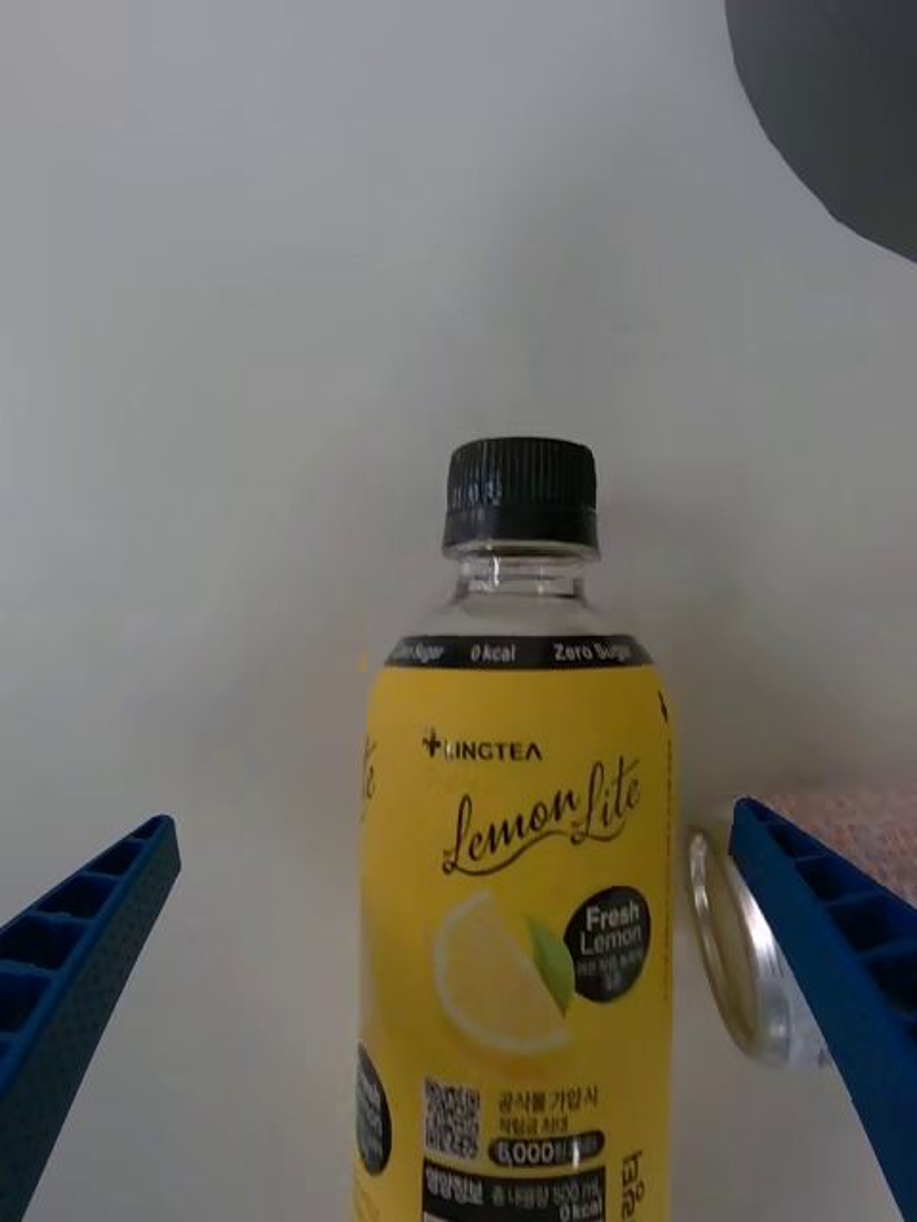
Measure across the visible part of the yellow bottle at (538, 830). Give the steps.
Physical size ≈ 5.8 cm
Edges: (362, 827), (674, 834)
Size in the image = √((674 - 362)² + (834 - 827)²) = 312 px
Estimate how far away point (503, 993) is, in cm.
12.3
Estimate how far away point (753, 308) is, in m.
0.18
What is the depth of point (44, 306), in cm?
19.2
